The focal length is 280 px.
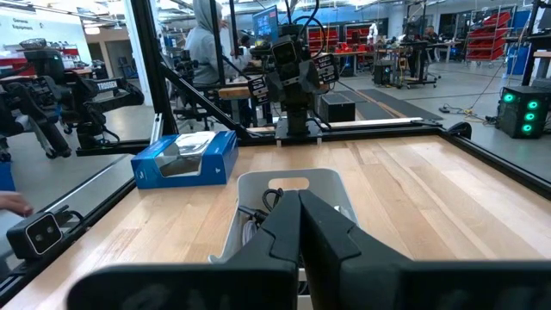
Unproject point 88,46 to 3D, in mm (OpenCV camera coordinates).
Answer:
(-2977, -1737, 4407)

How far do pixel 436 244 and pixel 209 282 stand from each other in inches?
15.65

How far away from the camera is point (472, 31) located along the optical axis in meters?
4.504

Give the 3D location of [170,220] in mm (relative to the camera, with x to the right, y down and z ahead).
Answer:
(-173, 105, 457)

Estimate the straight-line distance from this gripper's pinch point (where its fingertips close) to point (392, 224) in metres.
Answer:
0.343

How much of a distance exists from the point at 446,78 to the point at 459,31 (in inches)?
31.42

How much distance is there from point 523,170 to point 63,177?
3.311m

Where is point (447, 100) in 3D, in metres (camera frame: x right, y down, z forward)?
(2.305, -0.745, 3.753)

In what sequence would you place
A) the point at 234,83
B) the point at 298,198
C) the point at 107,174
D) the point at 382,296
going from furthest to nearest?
the point at 107,174 → the point at 234,83 → the point at 298,198 → the point at 382,296

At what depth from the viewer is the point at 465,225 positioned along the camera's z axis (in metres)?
0.387

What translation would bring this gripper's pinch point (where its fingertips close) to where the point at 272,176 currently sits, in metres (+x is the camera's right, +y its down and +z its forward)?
(-0.016, 0.012, 0.289)

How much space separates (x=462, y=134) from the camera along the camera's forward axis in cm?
70.2

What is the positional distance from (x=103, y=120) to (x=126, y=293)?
101.4cm

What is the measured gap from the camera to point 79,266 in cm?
37.0

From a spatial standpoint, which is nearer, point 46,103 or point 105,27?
point 46,103

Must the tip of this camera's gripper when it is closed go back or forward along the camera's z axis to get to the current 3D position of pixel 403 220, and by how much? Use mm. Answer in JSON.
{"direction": "forward", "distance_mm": 299}

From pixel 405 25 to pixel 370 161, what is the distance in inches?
197.84

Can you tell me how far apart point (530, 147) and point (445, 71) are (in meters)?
3.107

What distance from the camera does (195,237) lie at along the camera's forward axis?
41.0 centimetres

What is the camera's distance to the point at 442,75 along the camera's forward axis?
16.785 ft

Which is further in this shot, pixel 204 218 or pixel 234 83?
pixel 234 83

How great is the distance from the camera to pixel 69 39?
4.187m

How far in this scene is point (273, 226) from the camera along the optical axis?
0.074 m

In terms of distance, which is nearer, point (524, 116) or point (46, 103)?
point (46, 103)

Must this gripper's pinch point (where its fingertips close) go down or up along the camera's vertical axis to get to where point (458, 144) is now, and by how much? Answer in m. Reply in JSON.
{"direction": "up", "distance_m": 0.045}

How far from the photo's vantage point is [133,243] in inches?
16.02

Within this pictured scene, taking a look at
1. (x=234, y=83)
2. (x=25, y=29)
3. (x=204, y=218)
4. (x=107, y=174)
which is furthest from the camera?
(x=25, y=29)
